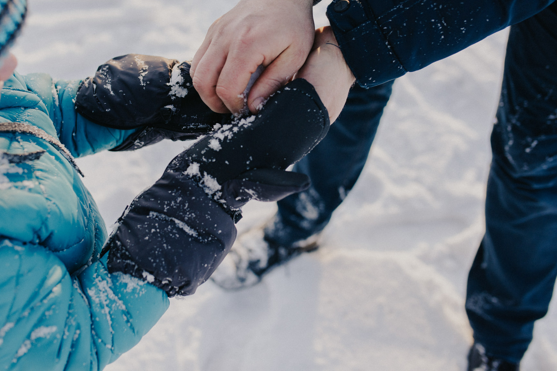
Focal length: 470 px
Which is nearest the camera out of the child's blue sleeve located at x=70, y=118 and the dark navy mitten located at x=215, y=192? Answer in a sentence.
Of the two, the child's blue sleeve located at x=70, y=118 and the dark navy mitten located at x=215, y=192, the one nearest the camera is the dark navy mitten.
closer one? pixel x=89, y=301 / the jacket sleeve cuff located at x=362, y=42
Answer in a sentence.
Of pixel x=89, y=301 and the jacket sleeve cuff located at x=362, y=42, nearest the camera position is pixel x=89, y=301.
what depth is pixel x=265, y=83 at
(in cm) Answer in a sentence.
Measured from the camera, pixel x=265, y=83 is 46.1 cm away.
